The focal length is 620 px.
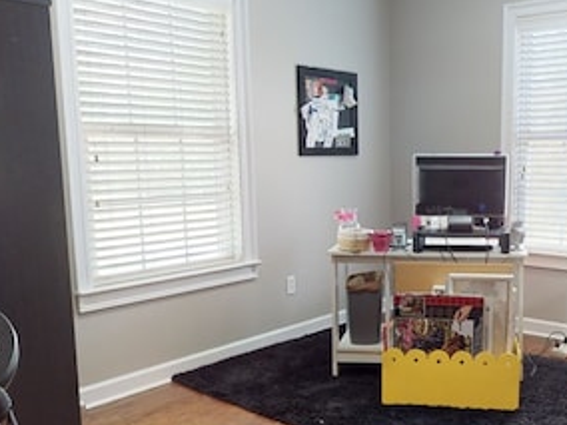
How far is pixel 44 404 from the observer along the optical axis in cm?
187

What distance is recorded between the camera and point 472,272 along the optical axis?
326 cm

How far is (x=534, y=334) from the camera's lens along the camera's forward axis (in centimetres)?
386

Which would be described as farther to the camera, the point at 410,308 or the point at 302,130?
the point at 302,130

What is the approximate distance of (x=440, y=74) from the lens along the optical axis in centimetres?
428

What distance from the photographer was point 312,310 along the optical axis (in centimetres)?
426

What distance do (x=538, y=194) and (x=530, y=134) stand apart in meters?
0.39

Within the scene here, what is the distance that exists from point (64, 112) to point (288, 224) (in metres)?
1.48

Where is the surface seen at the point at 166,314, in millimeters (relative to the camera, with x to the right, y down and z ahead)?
(-600, 552, 3504)

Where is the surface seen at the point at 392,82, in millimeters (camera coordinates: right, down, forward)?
(817, -958, 4587)

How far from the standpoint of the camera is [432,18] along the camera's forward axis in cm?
431

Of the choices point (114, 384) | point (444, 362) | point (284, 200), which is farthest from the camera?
point (284, 200)

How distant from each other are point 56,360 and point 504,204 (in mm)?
2247

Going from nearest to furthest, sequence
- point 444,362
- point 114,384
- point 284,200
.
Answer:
point 444,362, point 114,384, point 284,200

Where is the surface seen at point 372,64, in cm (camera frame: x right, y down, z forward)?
(65, -105, 447)

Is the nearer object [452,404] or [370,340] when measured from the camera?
[452,404]

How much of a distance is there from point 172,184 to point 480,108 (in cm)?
205

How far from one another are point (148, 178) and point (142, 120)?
0.29 meters

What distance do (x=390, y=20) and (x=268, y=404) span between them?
291 centimetres

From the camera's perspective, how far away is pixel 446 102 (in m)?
4.26

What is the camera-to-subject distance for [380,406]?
2.89 m

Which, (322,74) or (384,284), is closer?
(384,284)

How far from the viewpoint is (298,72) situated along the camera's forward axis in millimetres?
4009
